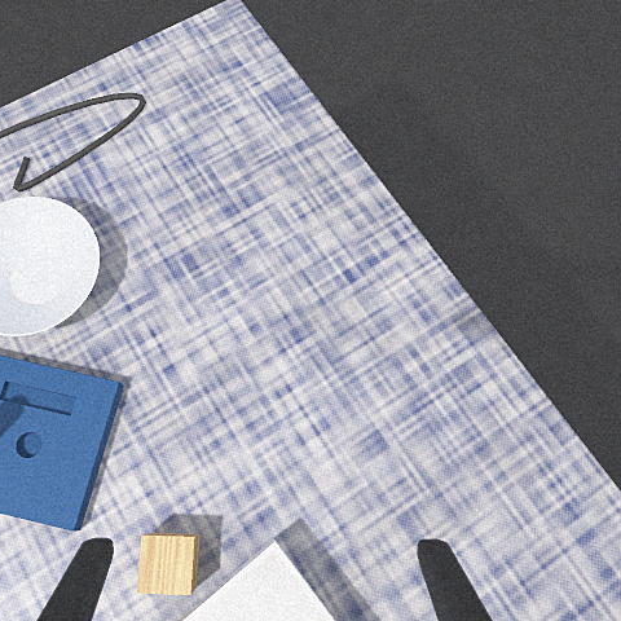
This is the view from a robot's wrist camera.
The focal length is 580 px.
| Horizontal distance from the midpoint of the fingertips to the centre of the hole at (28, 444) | 6.3 inches |
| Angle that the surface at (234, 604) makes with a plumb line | 90° |
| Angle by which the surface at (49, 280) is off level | 0° |
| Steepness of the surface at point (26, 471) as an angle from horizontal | 0° |
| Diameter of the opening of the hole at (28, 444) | 0.7 inches |
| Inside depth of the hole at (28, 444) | 0.3 inches |
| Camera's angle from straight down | 19° |
